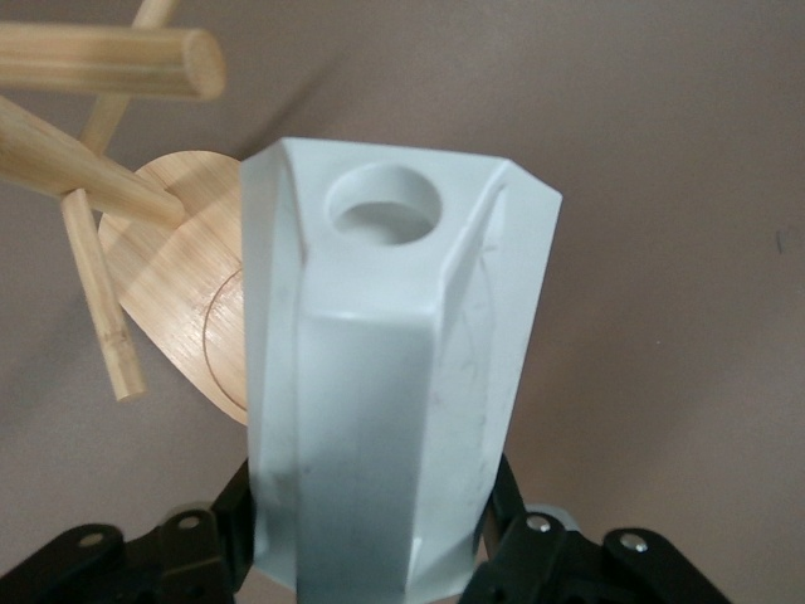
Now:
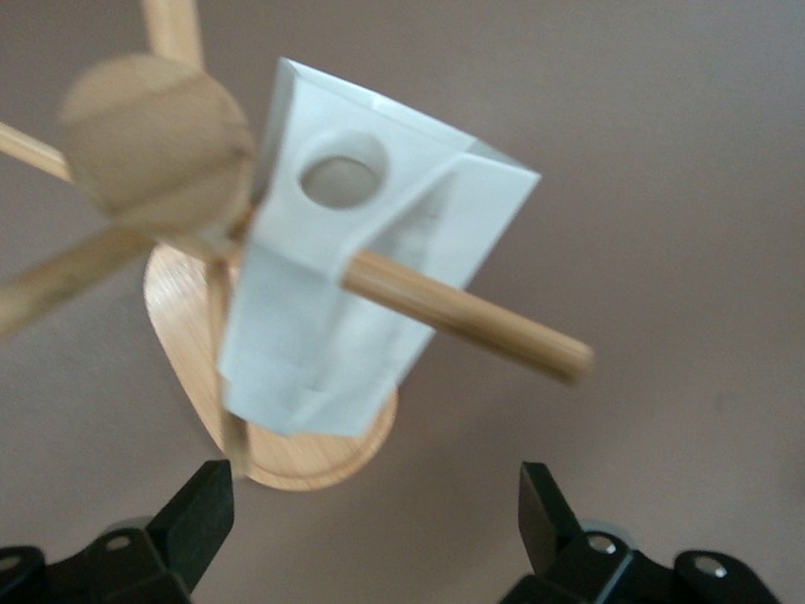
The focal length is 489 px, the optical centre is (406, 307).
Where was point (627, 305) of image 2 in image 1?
[630, 157]
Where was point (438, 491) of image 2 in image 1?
hidden
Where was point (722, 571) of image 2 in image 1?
on the gripper
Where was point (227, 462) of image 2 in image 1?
on the gripper
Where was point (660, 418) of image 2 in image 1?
[706, 275]
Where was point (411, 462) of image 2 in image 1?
hidden
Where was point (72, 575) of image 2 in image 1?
on the gripper
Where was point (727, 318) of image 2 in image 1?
[766, 140]
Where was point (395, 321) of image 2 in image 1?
moved
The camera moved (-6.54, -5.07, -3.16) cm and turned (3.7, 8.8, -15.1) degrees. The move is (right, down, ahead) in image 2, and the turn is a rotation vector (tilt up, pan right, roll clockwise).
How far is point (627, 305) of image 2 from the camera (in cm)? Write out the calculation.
Same point in image 1: (630, 157)
Lens distortion: small
With the camera's turn undone = (630, 157) rotated by (-3.7, -8.8, 15.1) degrees = (567, 248)
Parallax in x = 567 − 627 = -60 px
Pixels from centre = 567 − 406 = 161 px
Depth = (focal length × move right − pixels from centre × move ahead) ÷ parallax = (489 × (-6.54) − 161 × (-3.16)) ÷ (-60) = (-3198.06 − (-508.76)) ÷ (-60) = -2689.3 ÷ (-60) = 44.8 cm
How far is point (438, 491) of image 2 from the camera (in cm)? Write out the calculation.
Same point in image 1: hidden, so can't triangulate
Estimated depth ≈ 40.7 cm
